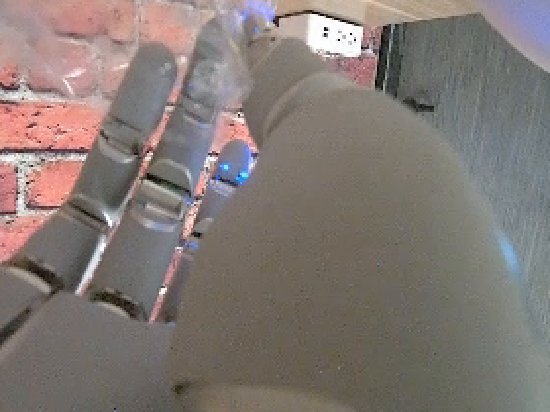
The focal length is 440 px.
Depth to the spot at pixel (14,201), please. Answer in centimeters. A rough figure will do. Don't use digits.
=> Fifty-one centimetres.
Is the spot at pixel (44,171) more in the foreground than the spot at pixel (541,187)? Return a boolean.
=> True
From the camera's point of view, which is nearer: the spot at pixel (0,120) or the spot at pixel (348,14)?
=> The spot at pixel (0,120).
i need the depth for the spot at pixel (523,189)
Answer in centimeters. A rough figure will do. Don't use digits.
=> One hundred seventy-five centimetres.
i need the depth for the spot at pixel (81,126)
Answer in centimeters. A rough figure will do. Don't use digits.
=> Fifty-five centimetres.
